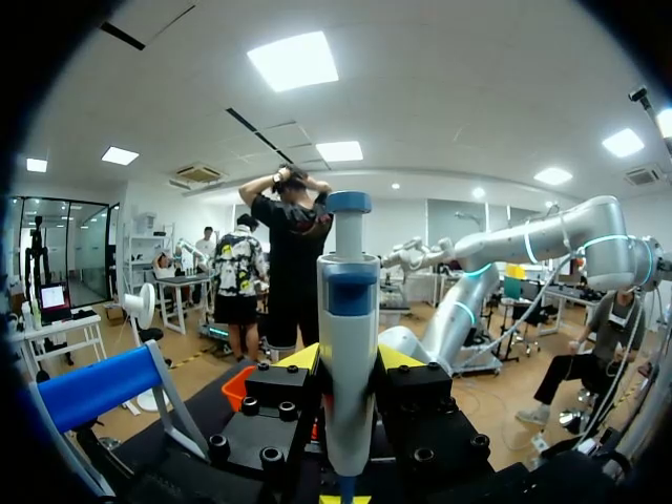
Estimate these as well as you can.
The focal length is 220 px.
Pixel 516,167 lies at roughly 2.59 meters from the camera.
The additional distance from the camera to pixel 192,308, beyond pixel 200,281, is 0.42 meters.
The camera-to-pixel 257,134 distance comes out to 2.29 meters.
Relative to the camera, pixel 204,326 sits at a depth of 2.53 meters.
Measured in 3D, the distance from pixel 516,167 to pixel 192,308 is 5.90 meters.
